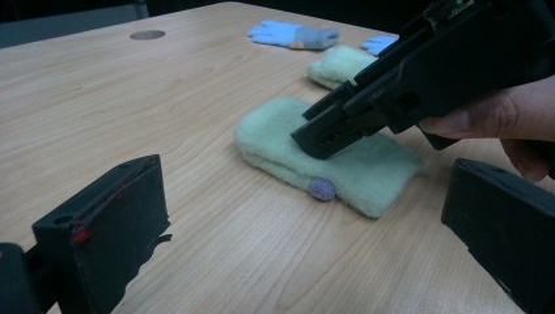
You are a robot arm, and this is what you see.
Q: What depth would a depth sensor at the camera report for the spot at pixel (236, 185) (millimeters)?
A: 178 mm
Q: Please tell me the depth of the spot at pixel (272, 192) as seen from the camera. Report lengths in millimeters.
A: 173 mm
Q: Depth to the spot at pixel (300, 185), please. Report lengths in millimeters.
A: 173 mm
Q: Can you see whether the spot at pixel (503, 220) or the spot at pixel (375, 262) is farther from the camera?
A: the spot at pixel (375, 262)
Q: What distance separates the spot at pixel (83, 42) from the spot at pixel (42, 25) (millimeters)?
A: 955 mm
